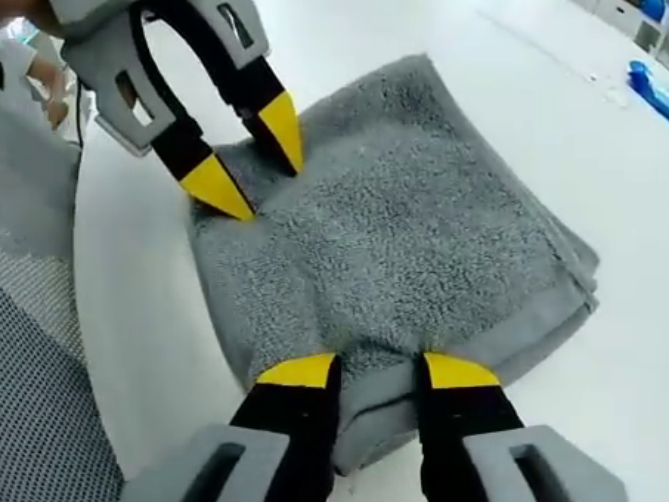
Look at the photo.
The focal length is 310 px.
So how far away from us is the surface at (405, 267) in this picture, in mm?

about 134 mm

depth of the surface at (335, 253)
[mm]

about 142 mm

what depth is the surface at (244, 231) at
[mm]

about 155 mm

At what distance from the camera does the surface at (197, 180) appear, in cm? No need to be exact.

about 13 cm

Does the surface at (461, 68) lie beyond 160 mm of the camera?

yes

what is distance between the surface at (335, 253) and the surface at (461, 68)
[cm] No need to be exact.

about 24 cm

